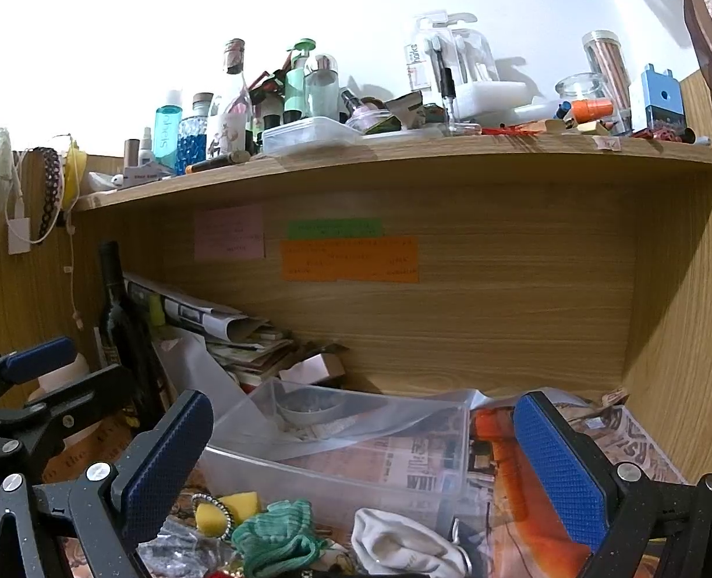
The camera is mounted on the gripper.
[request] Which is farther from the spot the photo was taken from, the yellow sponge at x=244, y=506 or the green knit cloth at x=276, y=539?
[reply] the yellow sponge
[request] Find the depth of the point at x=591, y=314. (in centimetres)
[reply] ~42.0 cm
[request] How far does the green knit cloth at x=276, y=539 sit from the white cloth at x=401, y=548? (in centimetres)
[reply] ~9.9 cm
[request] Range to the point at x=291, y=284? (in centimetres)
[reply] ~55.0 cm
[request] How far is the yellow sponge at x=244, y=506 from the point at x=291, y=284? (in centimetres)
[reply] ~34.1 cm
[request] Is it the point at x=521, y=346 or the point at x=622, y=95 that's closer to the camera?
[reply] the point at x=622, y=95
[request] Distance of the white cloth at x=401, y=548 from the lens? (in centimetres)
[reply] ~21.7 cm
